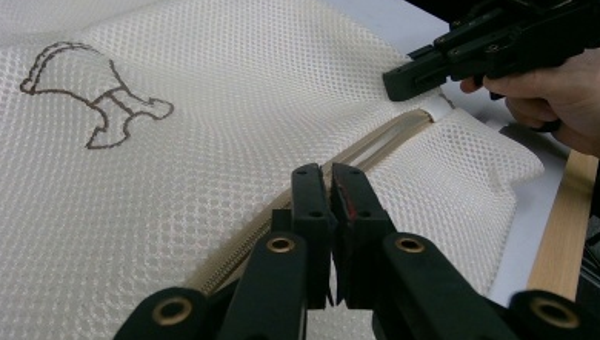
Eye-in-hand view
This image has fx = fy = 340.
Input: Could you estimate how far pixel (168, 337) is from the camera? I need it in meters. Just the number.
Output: 0.051
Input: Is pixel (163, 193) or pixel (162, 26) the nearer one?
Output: pixel (163, 193)
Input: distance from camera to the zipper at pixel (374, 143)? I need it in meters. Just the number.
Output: 0.200
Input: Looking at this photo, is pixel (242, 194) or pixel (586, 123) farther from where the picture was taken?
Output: pixel (586, 123)
